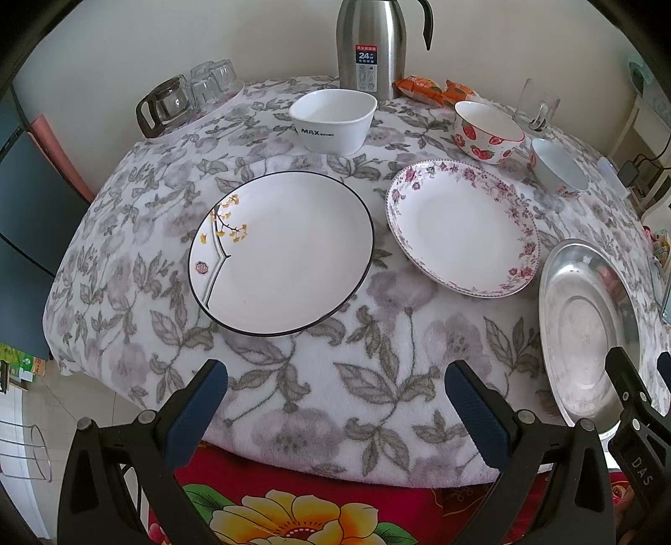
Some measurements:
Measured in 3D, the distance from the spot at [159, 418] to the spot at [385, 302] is 19.8 cm.
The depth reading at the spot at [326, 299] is 22.3 cm.
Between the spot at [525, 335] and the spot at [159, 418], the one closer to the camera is the spot at [159, 418].
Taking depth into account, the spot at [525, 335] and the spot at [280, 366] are 23.8 cm apart.
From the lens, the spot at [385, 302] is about 22.8 cm away.
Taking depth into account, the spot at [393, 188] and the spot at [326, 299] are 13.5 cm apart.
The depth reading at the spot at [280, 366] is 21.1 cm.
